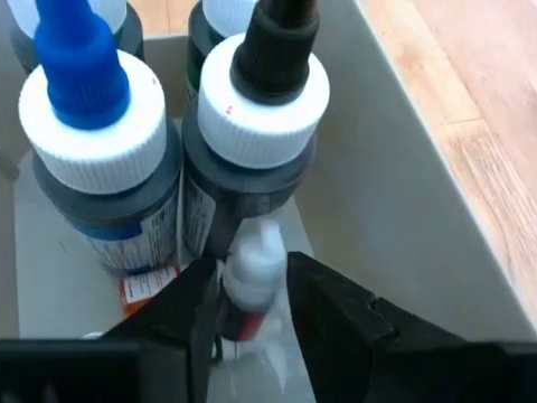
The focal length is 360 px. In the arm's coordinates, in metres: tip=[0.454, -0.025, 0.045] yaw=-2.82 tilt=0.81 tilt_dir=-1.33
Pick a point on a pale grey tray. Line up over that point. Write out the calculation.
Pale grey tray: pixel (395, 168)
Spot straight below the gripper: (253, 264)
Offset right in the image ≈ 0.043 m
Offset up in the image ≈ 0.028 m
Image right, in the arm's axes = (cos(yaw), sin(yaw)) = (cos(-2.82), sin(-2.82)) = (-0.949, -0.316)
Image up, in the arm's axes = (-sin(yaw), cos(yaw)) = (0.316, -0.949)
Move = offset right × image right + offset up × image up = 0.043 × (-0.949, -0.316) + 0.028 × (0.316, -0.949) = (-0.032, -0.040) m
Target = tip + move = (0.454, -0.025) + (-0.032, -0.040) = (0.422, -0.065) m
Distance to move = √((-0.032)² + (-0.040)²) = 0.051 m
Already lined up (within 0.02 m)? 0.051 ≥ 0.02, so no
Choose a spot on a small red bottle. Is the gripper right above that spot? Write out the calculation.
Small red bottle: pixel (252, 278)
Spot straight below the gripper: (253, 264)
Offset right in the image ≈ -0.002 m
Offset up in the image ≈ -0.005 m
Image right, in the arm's axes = (cos(yaw), sin(yaw)) = (cos(-2.82), sin(-2.82)) = (-0.949, -0.316)
Image up, in the arm's axes = (-sin(yaw), cos(yaw)) = (0.316, -0.949)
Move = offset right × image right + offset up × image up = -0.002 × (-0.949, -0.316) + (-0.005) × (0.316, -0.949) = (0.000, 0.005) m
Target = tip + move = (0.454, -0.025) + (0.000, 0.005) = (0.454, -0.020) m
Distance to move = √(0.000² + 0.005²) = 0.005 m
Lined up (within 0.02 m)? 0.005 < 0.02, so yes
